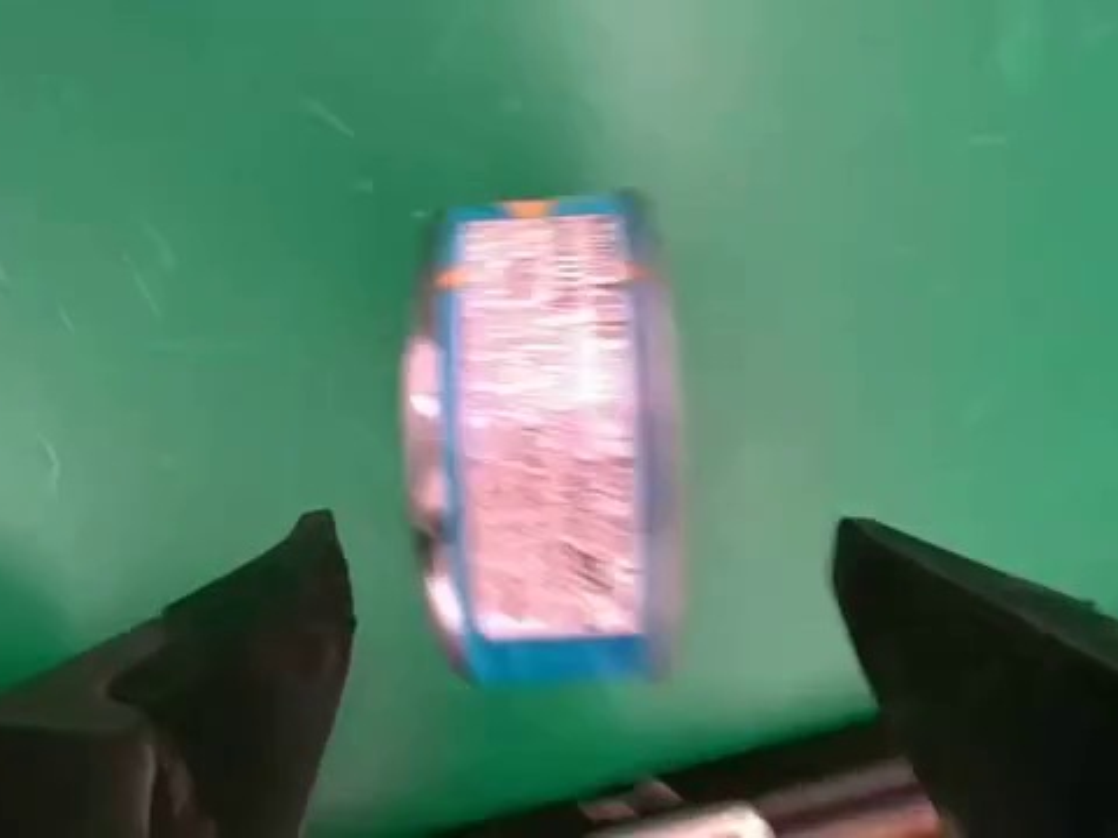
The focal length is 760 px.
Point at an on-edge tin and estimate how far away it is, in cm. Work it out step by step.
Position in the image: (546, 438)
Opposite edges: (533, 201), (547, 680)
Apparent size = √((547 - 533)² + (680 - 201)²) = 479 px
True size ≈ 7.0 cm
Distance = focal length × true size / apparent size = 760 × 7.0 / 479 = 11.1 cm
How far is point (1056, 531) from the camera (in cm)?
19.5
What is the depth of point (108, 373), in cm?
18.0
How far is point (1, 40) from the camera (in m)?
0.156
